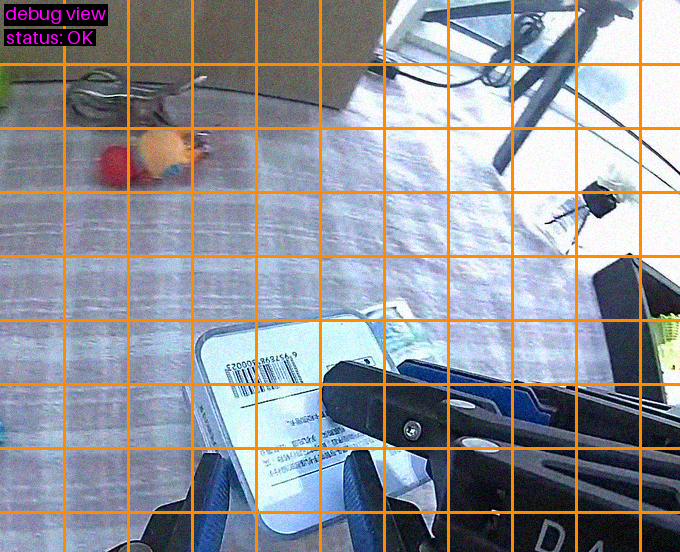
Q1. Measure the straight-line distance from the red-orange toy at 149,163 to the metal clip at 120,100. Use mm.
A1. 38 mm.

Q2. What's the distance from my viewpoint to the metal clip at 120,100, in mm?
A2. 187 mm.

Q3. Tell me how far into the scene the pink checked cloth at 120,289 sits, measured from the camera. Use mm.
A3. 168 mm.

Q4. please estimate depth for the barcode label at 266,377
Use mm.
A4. 113 mm.

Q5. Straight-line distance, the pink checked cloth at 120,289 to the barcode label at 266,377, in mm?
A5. 91 mm.

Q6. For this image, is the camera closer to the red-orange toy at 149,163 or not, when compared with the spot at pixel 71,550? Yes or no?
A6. No.

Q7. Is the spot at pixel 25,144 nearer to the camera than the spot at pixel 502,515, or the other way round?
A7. The spot at pixel 502,515.

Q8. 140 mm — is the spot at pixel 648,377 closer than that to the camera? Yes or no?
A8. No.

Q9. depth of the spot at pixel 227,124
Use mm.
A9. 235 mm.

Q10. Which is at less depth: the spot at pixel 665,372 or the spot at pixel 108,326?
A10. The spot at pixel 108,326.

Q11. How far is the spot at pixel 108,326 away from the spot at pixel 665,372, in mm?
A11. 394 mm.

